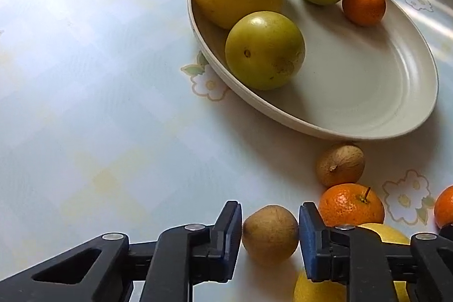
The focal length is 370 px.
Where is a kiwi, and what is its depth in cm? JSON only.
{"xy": [270, 234], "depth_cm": 14.7}
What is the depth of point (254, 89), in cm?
23.0
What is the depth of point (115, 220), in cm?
16.4
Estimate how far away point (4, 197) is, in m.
0.15
